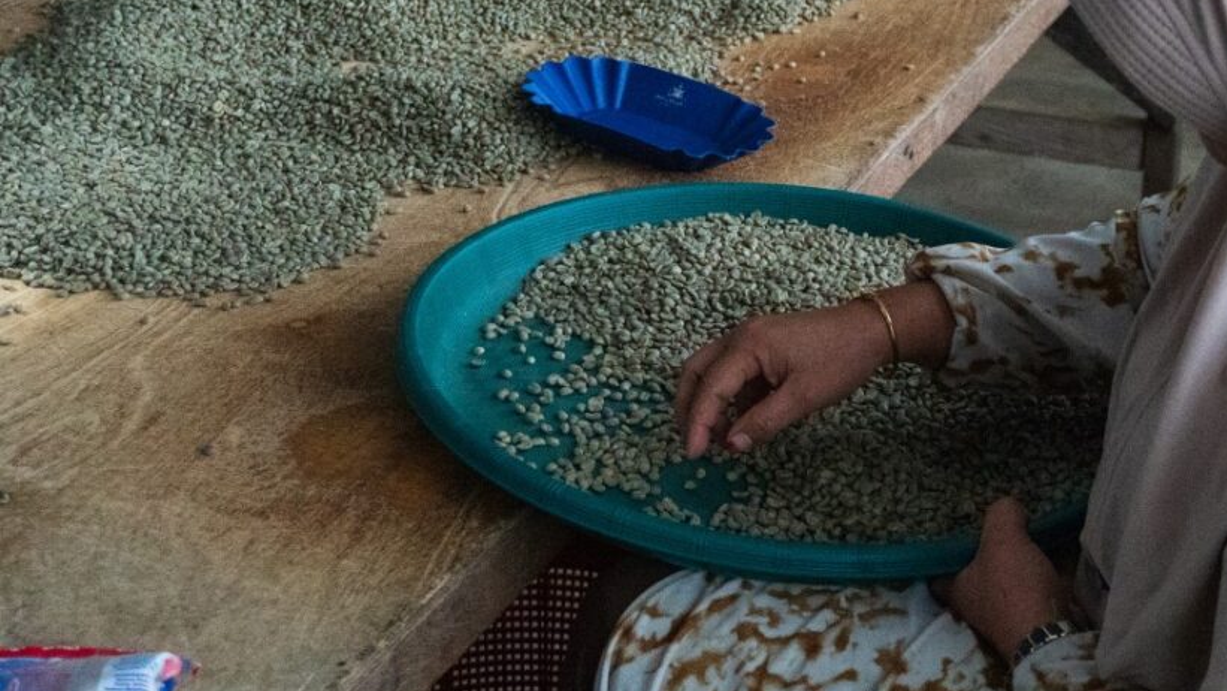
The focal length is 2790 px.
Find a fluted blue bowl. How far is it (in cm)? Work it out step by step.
Location: (647, 111)
Edges: (525, 81), (767, 139)
Span in pixels = sqrt((767 - 525)^2 + (139 - 81)^2) = 249 px
Actual span: about 19.6 cm
Depth = focal length * actual span / span in pixels = 2790 * 19.6 / 249 = 219.6 cm
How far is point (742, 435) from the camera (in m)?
1.780
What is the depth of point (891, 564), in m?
1.715
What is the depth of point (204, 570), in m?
1.648
